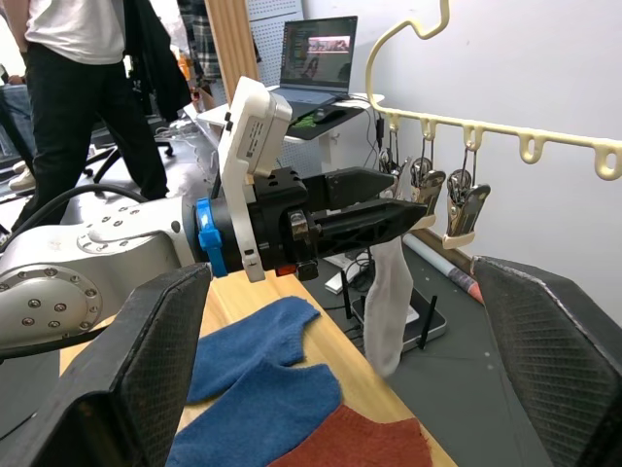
depth of the spot at (239, 296): 50.8cm
the spot at (54, 229) depth from viewpoint: 22.0cm
further back: the spot at (108, 440) or the spot at (318, 254): the spot at (318, 254)
farther object (the spot at (61, 231) | the spot at (274, 104)): the spot at (61, 231)
